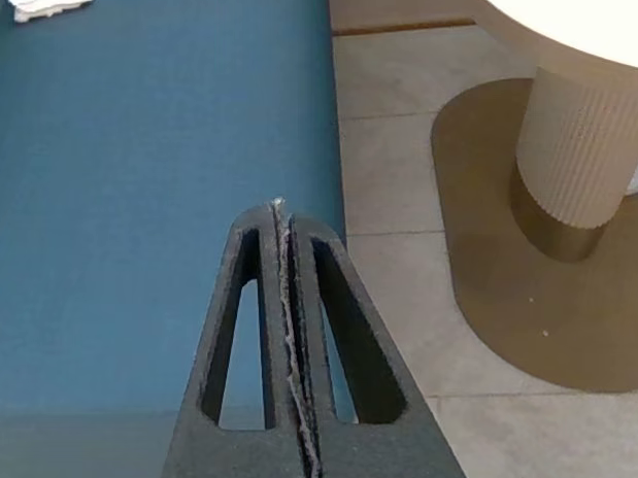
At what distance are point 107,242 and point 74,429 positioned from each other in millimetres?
188

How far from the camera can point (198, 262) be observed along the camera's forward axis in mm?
635

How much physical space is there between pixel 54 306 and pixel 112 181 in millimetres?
157

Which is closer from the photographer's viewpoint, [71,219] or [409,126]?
[71,219]

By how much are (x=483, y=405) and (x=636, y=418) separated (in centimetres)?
20.7

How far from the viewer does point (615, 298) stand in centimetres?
114.2

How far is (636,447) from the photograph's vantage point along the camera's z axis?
39.15 inches

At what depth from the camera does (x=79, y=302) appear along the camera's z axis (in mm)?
616

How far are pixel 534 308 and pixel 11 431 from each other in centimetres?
84.1

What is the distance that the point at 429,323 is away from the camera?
1118 millimetres

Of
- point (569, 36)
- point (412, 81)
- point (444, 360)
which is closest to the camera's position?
point (569, 36)

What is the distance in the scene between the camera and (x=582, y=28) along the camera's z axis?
40.4 cm

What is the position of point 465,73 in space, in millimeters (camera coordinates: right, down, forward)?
(301, -349, 1487)

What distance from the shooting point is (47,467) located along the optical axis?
0.639 m

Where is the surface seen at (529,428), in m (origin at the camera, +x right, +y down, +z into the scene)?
(0.297, 0.273, 1.009)

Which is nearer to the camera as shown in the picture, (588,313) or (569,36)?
(569,36)

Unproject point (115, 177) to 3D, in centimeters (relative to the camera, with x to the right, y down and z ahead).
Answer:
(-22.1, -6.7, 70.3)

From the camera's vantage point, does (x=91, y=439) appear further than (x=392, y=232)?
No

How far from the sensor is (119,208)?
0.677 meters

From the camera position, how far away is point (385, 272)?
118.0 centimetres

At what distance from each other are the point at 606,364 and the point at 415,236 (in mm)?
360

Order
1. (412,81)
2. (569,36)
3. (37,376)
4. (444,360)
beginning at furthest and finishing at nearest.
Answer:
(412,81)
(444,360)
(37,376)
(569,36)

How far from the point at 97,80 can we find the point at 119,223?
0.240 meters
